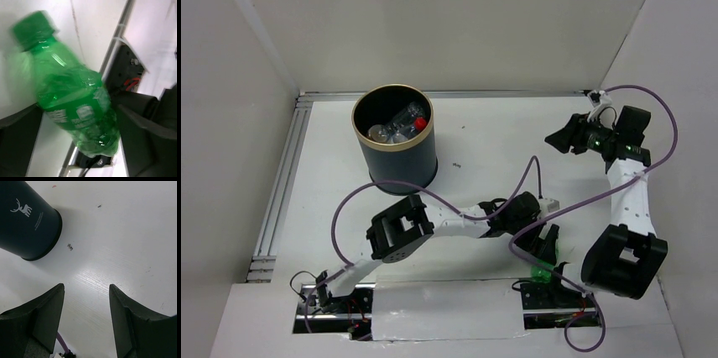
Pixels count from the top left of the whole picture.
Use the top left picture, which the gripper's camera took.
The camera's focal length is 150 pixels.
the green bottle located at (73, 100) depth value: 10.6 cm
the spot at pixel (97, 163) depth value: 22.7 cm
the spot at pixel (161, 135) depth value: 6.7 cm
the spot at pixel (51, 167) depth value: 17.5 cm
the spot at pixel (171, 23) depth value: 37.5 cm
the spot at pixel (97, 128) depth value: 12.4 cm
